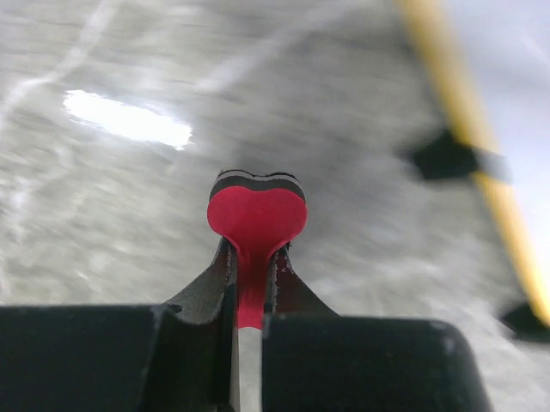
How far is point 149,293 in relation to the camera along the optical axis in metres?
0.192

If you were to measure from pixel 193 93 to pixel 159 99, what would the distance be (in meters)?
0.015

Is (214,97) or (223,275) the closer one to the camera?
(223,275)

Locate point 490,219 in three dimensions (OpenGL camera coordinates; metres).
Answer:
(0.122, -0.006, -0.188)

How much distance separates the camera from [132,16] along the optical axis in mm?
123

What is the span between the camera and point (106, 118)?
0.462 ft

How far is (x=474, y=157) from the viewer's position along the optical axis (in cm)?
14.4

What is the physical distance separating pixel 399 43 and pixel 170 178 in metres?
0.115

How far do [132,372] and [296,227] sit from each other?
9.2 cm

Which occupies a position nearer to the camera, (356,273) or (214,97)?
(214,97)

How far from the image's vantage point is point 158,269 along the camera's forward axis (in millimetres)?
184

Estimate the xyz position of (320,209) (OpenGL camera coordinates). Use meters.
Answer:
(0.024, -0.001, -0.174)

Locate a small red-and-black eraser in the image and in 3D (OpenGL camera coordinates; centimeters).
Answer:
(256, 210), at (-0.6, -0.1, -12.0)

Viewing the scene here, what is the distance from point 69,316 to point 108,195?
5.47 inches

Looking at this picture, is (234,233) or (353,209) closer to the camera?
(234,233)

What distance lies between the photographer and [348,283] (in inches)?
7.97

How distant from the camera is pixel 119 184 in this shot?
156 mm

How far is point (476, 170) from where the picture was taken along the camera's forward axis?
14.8cm
